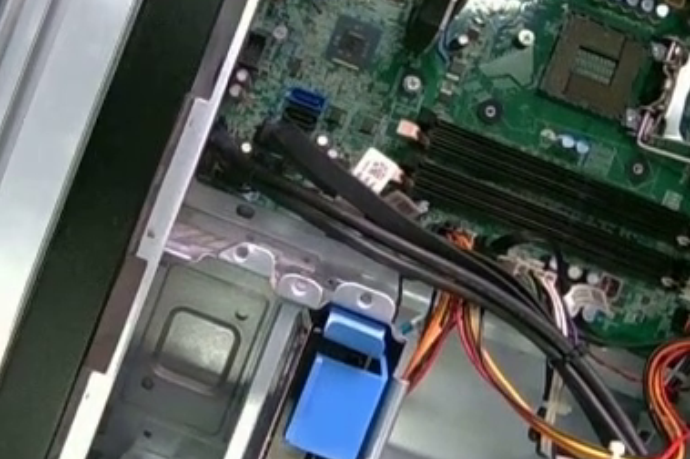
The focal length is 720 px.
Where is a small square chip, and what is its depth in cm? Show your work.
Location: (352, 46)
Edges: (331, 34), (375, 51)
Size in the image = sqrt((375 - 331)**2 + (51 - 34)**2) = 47 px
True size ~ 2.2 cm
Depth = focal length * true size / size in the image = 720 * 2.2 / 47 = 33.7 cm
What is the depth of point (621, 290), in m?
0.336
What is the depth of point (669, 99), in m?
0.330
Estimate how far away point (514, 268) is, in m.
0.314
